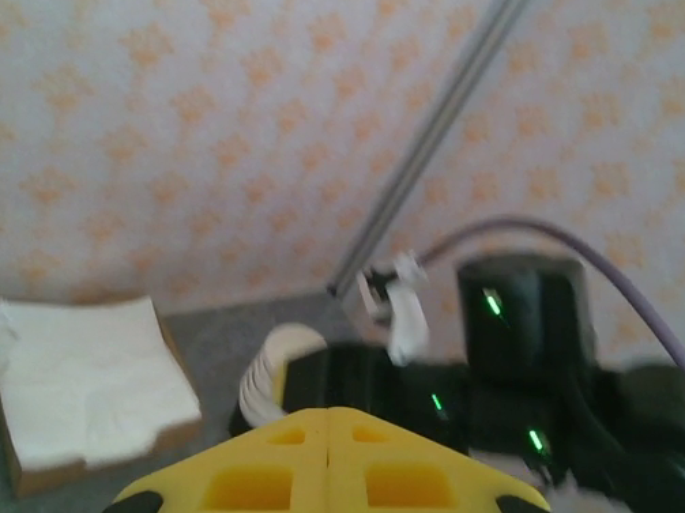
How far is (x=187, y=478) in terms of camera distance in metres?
0.067

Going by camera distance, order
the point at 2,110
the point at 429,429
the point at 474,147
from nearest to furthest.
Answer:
1. the point at 429,429
2. the point at 2,110
3. the point at 474,147

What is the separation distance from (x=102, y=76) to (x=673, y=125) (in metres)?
0.653

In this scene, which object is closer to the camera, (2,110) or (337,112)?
(2,110)

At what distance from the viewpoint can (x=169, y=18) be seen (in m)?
0.531

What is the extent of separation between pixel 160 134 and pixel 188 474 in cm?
61.3

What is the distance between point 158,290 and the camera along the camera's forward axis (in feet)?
2.673

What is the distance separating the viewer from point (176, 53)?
56.2 centimetres

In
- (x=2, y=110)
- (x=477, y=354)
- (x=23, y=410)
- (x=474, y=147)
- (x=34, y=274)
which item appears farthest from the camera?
(x=474, y=147)

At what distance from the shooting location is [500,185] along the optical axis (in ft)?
2.685

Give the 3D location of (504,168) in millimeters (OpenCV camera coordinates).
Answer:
(243, -134, 812)

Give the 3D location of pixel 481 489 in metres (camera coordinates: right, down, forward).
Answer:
(0.017, 0.028, 0.066)

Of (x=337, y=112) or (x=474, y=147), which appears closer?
(x=337, y=112)

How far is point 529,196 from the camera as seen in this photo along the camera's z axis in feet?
2.580

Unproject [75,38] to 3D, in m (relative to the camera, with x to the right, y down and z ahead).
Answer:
(-0.257, -0.210, 0.494)

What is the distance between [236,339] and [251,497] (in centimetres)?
79.7

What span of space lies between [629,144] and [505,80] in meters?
0.205

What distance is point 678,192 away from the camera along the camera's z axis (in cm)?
64.7

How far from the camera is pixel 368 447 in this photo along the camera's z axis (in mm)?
77

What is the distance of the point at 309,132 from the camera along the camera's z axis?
0.754 m

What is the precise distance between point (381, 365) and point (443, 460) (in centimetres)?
28.8

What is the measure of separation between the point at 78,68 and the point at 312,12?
0.887 feet

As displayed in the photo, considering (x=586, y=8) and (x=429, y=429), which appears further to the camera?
(x=586, y=8)
